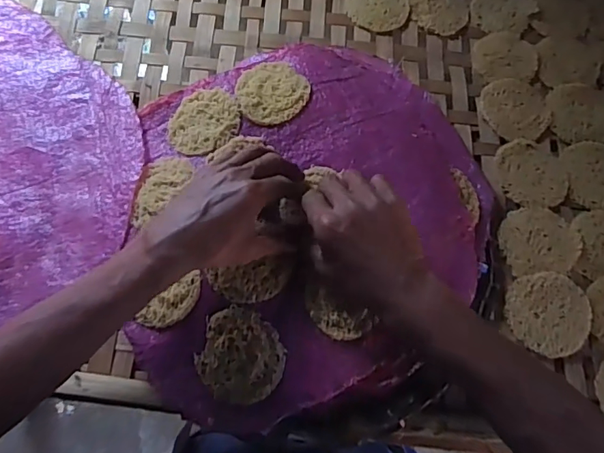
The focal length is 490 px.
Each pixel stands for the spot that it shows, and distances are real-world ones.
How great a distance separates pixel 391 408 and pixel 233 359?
147 millimetres

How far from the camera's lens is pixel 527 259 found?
0.532m

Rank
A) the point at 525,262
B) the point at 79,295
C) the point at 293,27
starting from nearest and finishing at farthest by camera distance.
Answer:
the point at 79,295 < the point at 525,262 < the point at 293,27

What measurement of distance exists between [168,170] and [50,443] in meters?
1.052

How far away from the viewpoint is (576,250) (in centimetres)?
53.3

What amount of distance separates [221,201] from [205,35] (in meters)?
0.287

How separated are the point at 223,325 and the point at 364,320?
12.5cm

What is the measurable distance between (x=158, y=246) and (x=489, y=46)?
1.538 ft

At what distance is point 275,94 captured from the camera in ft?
1.680

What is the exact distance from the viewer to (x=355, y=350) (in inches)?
18.15

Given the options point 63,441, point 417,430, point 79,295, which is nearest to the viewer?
point 79,295

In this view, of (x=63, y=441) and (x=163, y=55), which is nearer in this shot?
(x=163, y=55)

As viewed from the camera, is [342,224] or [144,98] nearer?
[342,224]

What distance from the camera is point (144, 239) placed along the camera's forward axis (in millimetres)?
398

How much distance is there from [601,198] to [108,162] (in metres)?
0.532

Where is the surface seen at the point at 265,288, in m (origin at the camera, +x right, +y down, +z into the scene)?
(-0.033, 0.052, 0.459)

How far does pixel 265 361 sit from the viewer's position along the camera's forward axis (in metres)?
0.454

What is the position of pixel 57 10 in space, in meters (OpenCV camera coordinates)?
(-0.306, -0.270, 0.572)

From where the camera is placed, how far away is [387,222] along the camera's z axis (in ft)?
1.352

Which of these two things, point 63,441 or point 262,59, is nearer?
point 262,59

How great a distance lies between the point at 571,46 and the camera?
0.599m

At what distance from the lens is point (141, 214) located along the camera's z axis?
48.0cm

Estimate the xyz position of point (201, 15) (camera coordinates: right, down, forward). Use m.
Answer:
(-0.127, -0.268, 0.588)
